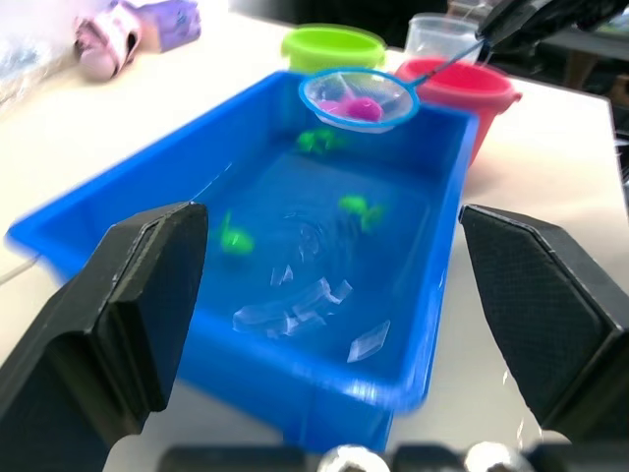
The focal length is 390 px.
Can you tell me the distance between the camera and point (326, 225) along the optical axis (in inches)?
11.08

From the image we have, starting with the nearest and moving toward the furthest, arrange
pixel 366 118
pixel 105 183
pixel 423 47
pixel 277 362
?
pixel 277 362, pixel 105 183, pixel 366 118, pixel 423 47

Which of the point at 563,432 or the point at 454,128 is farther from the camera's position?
the point at 454,128

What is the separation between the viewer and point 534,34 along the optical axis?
25.6 centimetres

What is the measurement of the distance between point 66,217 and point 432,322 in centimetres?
17.4

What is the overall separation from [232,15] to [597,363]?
942 millimetres

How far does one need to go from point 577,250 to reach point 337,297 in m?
0.17

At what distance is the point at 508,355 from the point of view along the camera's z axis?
0.255 ft

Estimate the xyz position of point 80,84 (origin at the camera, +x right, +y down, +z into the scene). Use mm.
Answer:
(-303, -195, 498)

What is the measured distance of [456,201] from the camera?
205mm

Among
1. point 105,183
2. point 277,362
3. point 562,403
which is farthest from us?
point 105,183

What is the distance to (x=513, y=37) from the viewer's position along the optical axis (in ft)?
0.86

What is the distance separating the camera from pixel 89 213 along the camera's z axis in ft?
0.66

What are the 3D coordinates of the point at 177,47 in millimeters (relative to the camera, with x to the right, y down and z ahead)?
(-228, -315, 648)

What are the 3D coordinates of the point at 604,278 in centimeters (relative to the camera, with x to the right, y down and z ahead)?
(4.7, 0.7, 6.1)

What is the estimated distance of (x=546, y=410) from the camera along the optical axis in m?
0.07

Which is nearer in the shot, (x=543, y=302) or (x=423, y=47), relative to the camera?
(x=543, y=302)

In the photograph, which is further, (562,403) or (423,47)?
(423,47)

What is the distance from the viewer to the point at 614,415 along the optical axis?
0.185 feet

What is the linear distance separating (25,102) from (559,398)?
0.57 meters

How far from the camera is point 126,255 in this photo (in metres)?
0.06
